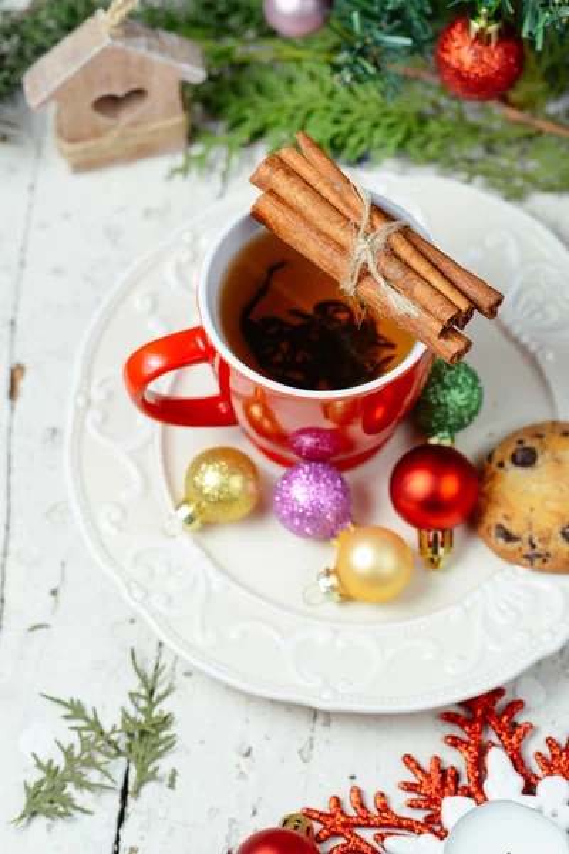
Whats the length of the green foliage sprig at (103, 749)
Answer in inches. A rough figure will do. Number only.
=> 3
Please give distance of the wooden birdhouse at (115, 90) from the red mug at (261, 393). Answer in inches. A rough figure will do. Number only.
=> 8
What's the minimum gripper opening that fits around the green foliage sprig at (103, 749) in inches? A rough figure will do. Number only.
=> 2
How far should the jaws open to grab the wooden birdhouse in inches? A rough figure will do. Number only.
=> 3
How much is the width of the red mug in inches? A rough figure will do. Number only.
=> 4
